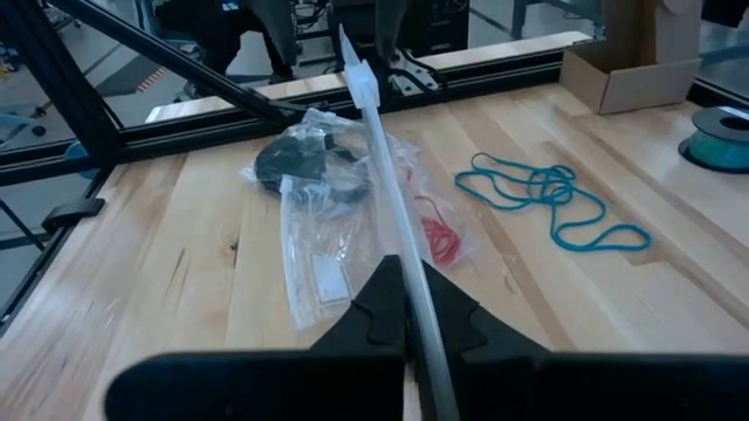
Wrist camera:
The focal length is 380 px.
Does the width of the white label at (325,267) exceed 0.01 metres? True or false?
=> true
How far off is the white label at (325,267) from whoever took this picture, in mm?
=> About 313 millimetres from the camera.
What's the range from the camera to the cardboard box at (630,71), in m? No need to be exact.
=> Somewhere near 0.42 metres.
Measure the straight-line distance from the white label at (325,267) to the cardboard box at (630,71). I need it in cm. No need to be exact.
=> Around 40 centimetres, point to point.
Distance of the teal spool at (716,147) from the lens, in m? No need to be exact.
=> Around 0.35 metres.
